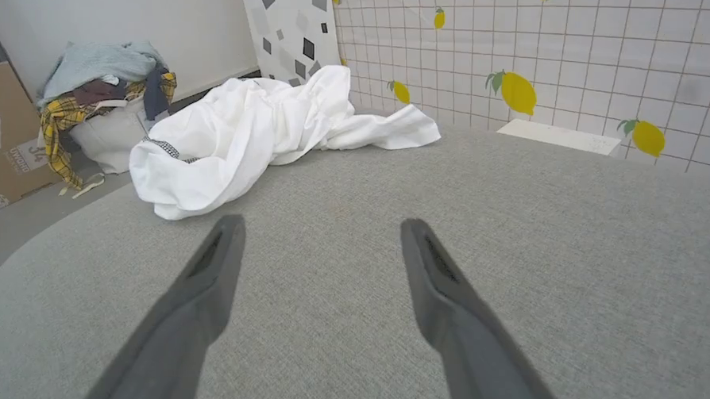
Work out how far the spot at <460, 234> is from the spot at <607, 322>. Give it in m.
approximately 0.100 m
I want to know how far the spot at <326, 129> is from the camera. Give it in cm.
approximately 40.8 cm
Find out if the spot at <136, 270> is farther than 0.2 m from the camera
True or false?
true
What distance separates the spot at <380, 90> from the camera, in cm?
approximately 121.3 cm
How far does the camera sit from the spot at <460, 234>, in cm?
approximately 29.2 cm
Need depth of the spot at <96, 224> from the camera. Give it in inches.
approximately 15.8 in
